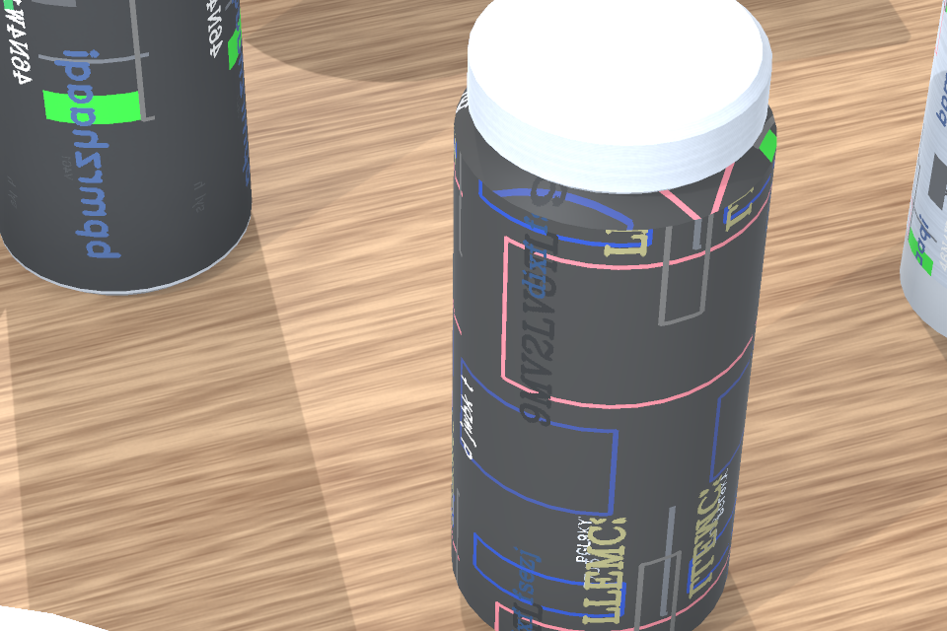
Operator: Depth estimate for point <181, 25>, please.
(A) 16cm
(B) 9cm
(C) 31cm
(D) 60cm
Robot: (D) 60cm
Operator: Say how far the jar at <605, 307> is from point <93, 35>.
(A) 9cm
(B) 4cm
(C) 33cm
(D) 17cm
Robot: (D) 17cm
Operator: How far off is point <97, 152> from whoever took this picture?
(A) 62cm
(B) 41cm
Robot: (A) 62cm
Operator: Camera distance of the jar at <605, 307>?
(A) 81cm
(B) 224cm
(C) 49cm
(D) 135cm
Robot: (C) 49cm
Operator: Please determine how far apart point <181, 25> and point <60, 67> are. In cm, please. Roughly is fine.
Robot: 3cm
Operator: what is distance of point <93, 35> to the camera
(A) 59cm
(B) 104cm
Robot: (A) 59cm
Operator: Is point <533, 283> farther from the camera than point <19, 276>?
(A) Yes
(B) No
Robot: (B) No
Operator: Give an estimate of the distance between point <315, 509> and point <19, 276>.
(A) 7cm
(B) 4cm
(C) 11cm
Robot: (C) 11cm
